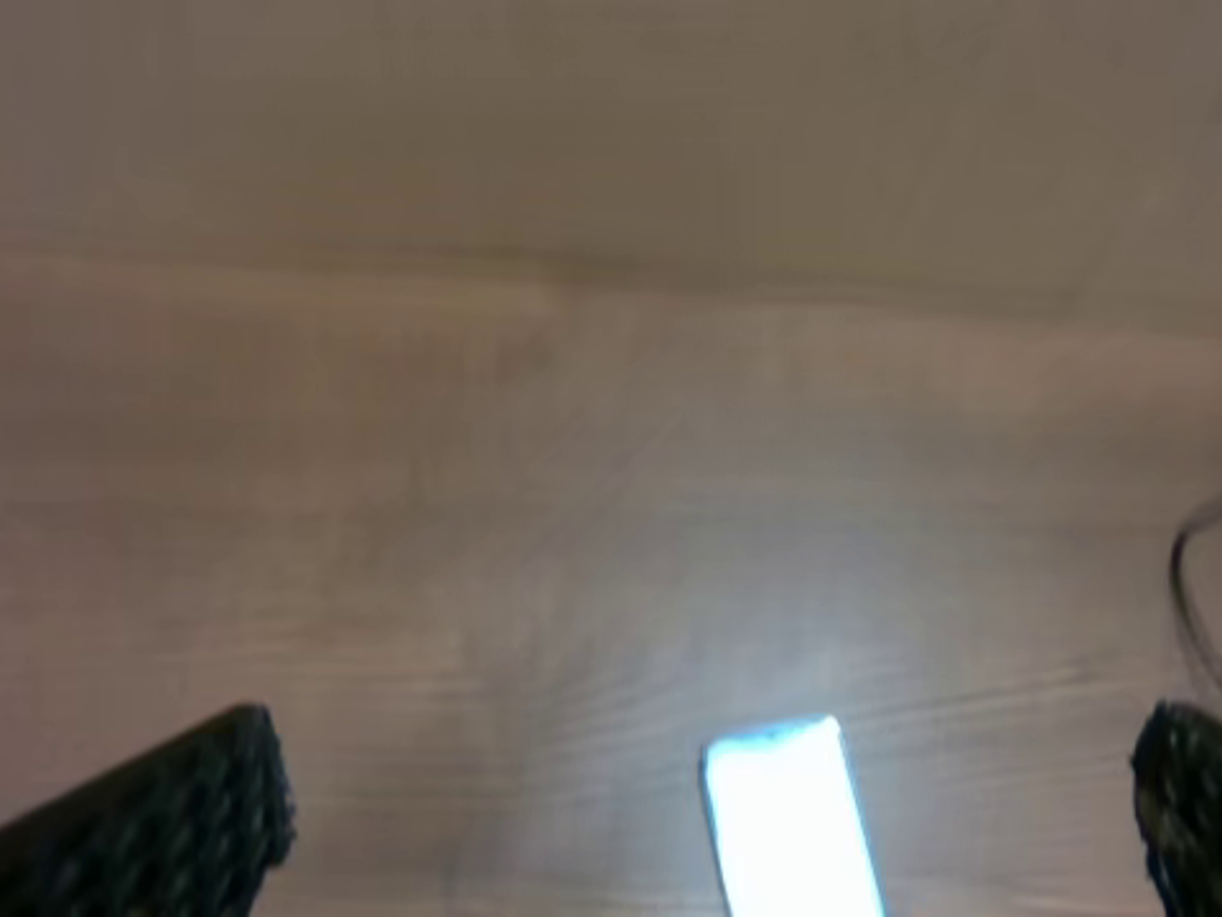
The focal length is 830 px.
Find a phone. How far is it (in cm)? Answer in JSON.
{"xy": [780, 798], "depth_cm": 42.9}
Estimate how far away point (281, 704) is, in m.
0.433
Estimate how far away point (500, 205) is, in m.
0.520
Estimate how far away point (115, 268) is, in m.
0.541
